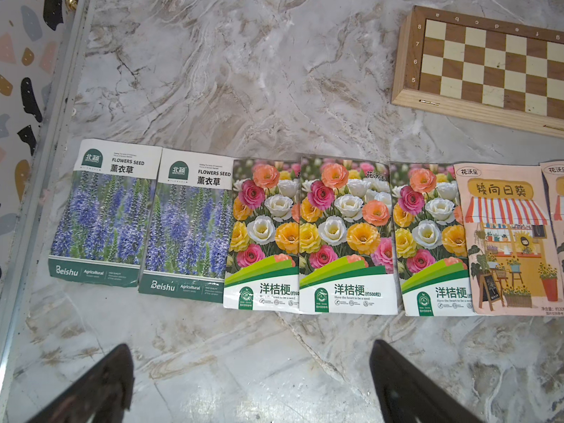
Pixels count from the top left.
[request] How much more must the gripper move forward for its fingers to be level with the chessboard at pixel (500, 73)? A rough figure will do.
[reply] 282 millimeters.
[request] Sideways adjustment for the multicoloured flower seed packet at pixel (432, 260)? A rough figure will do.
[reply] Right by 214 millimeters.
[request] How far forward is the multicoloured flower seed packet at pixel (432, 260), measured from the fingertips along where the gripper points? A rough figure will do.
[reply] 170 millimeters.
[request] How much higher or lower than the tool line is the chessboard, as seen by the wrist camera? A rough figure will do.
[reply] Up by 107 millimeters.
